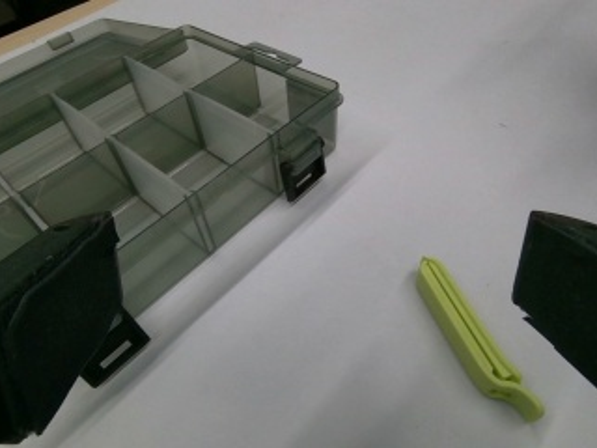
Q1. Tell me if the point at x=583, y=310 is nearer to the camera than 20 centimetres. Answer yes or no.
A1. yes

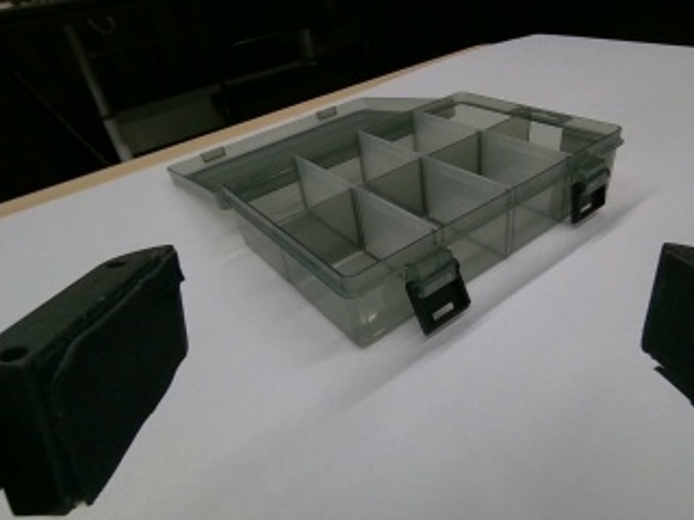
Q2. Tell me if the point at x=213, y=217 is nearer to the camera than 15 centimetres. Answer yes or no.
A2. no

